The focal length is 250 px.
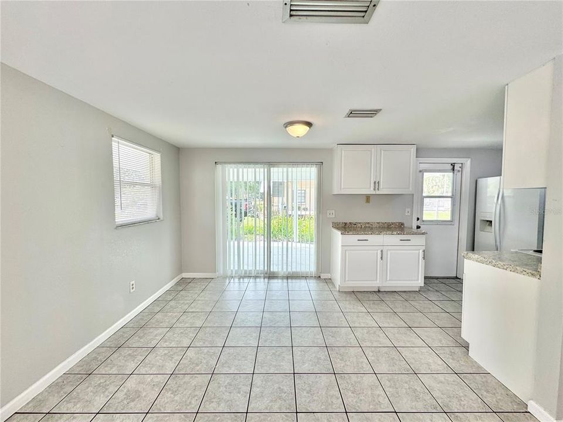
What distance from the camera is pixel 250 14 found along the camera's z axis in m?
1.11

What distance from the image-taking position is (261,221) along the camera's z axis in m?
4.22

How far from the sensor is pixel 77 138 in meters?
2.09

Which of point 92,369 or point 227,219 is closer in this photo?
point 92,369

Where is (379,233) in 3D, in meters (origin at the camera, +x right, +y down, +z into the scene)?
(1.45, 0.33, 3.66)

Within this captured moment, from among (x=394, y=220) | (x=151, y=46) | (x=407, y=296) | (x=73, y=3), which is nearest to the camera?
(x=73, y=3)

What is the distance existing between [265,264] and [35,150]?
3.24m

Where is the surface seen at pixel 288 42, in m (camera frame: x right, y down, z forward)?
(0.04, -0.89, 1.31)

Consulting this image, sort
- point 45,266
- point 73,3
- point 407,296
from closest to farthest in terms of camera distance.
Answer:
point 73,3 → point 45,266 → point 407,296

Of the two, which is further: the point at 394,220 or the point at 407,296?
the point at 394,220

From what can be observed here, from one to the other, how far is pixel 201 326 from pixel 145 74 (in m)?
2.40

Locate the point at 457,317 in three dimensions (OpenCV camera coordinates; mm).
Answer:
(2080, 1257, 2916)

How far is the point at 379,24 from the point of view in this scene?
1168mm

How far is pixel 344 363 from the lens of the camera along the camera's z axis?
2074 millimetres

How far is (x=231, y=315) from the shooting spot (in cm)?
293

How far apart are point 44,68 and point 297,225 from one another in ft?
11.1

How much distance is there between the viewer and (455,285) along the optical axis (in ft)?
13.0

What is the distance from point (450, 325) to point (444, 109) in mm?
2275

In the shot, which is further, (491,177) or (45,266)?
(491,177)

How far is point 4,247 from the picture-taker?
1527 mm

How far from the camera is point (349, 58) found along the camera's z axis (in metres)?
1.45

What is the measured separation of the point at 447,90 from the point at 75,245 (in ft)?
10.5

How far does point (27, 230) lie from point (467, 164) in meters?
5.44
